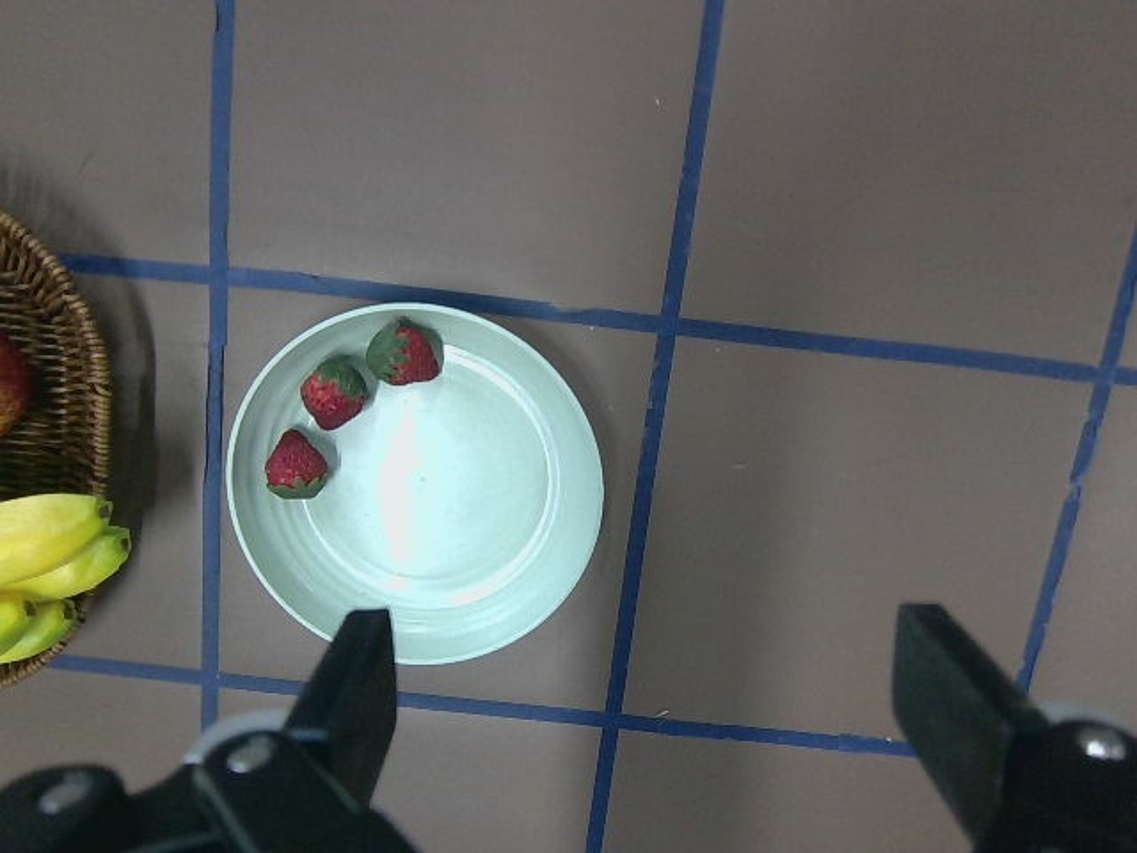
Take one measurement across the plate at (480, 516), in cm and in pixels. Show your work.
Actual size ≈ 19.6 cm
Edges: (235, 420), (595, 543)
Apparent size = √((595 − 235)² + (543 − 420)²) = 380 px
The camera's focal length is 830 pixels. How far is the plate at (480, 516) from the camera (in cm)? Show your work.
Distance = focal length × actual size / apparent size = 830 × 19.6 / 380 = 42.8 cm
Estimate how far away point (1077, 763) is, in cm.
9.5
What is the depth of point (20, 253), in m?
0.404
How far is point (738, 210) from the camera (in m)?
0.424
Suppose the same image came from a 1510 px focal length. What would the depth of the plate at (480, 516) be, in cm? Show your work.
Distance = focal length × actual size / apparent size = 1510 × 19.6 / 380 = 77.9 cm
